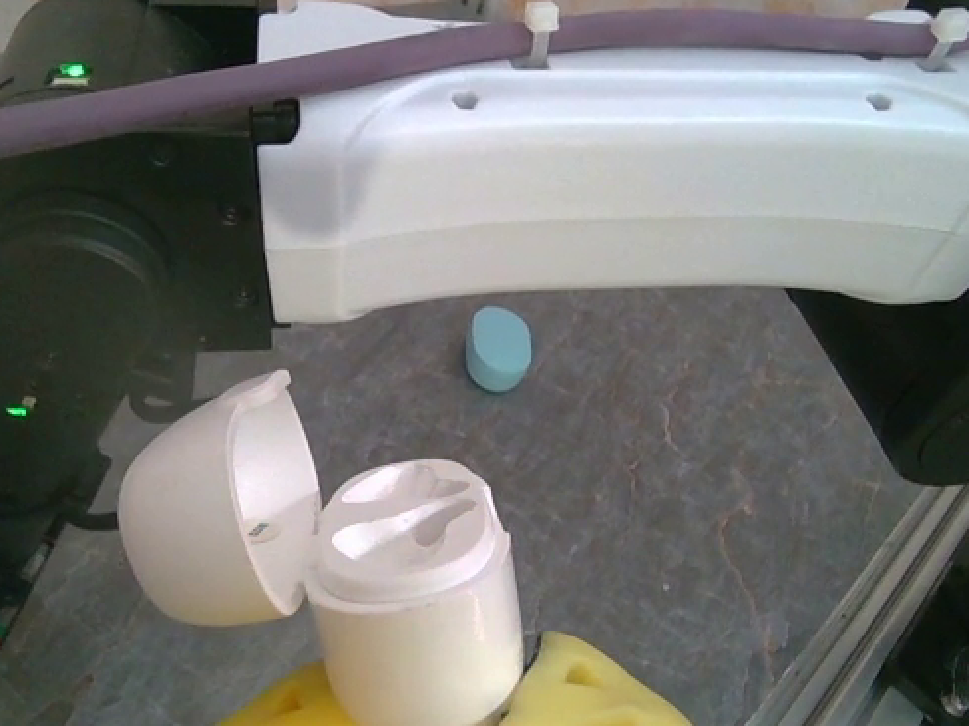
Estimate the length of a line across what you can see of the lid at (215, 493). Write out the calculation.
Real span ≈ 2.1 cm
Edge pixels: (192, 412), (253, 622)
Apparent span = √((253 − 192)² + (622 − 412)²) = 219 px
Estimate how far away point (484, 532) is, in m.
0.076
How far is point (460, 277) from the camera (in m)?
0.184
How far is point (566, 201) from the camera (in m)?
0.173
